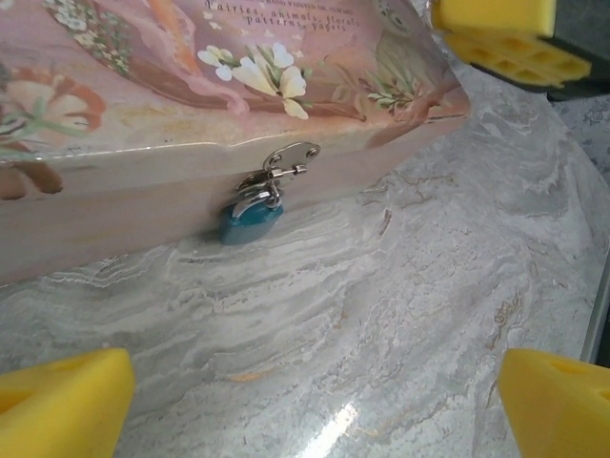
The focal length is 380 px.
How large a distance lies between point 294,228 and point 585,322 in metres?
0.315

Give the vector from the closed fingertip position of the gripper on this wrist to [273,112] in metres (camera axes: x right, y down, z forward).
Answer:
(-0.013, -0.071, 0.021)

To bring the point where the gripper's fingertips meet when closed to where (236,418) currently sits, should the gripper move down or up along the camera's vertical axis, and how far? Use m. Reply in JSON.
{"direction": "down", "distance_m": 0.044}

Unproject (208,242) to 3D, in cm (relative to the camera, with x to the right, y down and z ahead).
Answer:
(-4.9, 0.6, 18.0)

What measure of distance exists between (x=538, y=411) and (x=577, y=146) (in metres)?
0.602

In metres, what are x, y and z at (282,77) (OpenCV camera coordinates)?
(-0.009, -0.050, 0.123)

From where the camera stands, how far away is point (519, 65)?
151 millimetres

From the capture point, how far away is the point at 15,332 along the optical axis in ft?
0.421

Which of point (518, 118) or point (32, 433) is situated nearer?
point (32, 433)

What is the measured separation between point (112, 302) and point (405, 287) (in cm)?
16.7

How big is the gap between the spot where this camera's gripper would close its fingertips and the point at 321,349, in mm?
100

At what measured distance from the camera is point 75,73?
0.279 feet

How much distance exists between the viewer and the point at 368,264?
9.05 inches

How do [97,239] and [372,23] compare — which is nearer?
[97,239]

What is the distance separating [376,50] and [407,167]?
14.0 centimetres

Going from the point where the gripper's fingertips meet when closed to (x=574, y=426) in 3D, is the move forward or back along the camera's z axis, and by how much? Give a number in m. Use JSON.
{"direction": "back", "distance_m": 0.025}

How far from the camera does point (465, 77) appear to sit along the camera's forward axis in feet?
1.389

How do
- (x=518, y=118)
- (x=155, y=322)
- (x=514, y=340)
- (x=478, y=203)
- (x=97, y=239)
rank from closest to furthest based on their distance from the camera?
(x=97, y=239)
(x=155, y=322)
(x=514, y=340)
(x=478, y=203)
(x=518, y=118)

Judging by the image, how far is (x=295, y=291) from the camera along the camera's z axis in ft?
0.640

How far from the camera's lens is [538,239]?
0.362 m

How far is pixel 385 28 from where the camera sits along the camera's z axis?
0.585 ft

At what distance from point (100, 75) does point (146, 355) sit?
0.106 metres

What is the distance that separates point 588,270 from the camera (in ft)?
1.304

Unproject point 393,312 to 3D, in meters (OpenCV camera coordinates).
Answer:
(0.050, 0.050, 0.225)

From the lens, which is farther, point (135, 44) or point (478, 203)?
point (478, 203)

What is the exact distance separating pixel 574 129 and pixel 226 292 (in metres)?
0.663

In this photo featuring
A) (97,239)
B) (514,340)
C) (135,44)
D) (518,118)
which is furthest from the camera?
(518,118)
